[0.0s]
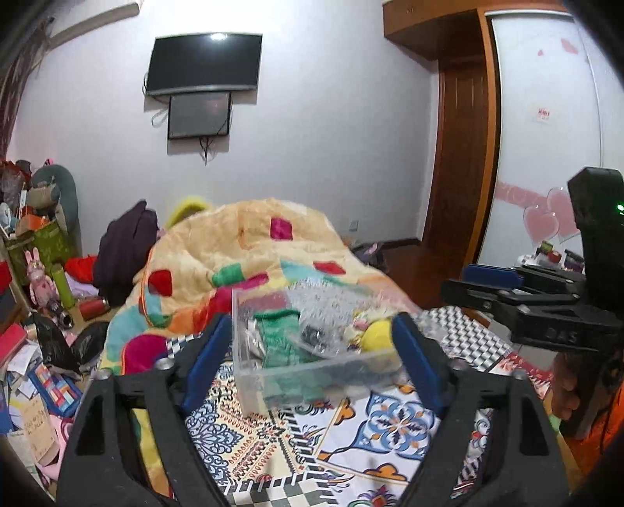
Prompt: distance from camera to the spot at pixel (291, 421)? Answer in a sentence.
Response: Its depth is about 8.3 inches.

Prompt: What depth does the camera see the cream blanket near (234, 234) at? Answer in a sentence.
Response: It's roughly 31.0 inches from the lens.

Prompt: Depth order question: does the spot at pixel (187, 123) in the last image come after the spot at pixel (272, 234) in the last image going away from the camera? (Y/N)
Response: Y

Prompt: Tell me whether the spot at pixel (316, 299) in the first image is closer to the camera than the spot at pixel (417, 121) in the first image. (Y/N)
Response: Y

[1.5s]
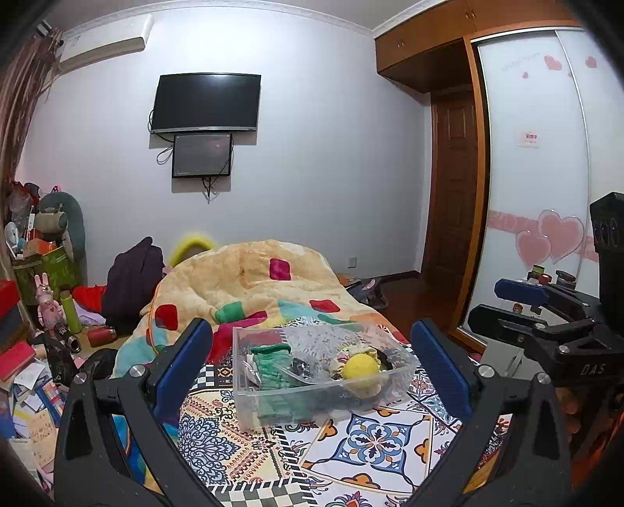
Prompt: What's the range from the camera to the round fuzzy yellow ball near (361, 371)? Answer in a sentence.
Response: Its depth is about 11.3 inches.

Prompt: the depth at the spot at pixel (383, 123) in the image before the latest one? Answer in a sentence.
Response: It's about 70.4 inches away.

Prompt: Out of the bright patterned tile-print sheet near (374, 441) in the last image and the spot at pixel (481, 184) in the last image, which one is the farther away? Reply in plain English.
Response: The spot at pixel (481, 184) in the last image, I'd say.

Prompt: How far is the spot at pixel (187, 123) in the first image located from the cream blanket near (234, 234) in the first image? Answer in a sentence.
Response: My estimate is 37.8 inches.

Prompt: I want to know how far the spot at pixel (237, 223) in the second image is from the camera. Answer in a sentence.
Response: The depth is 64.6 inches.

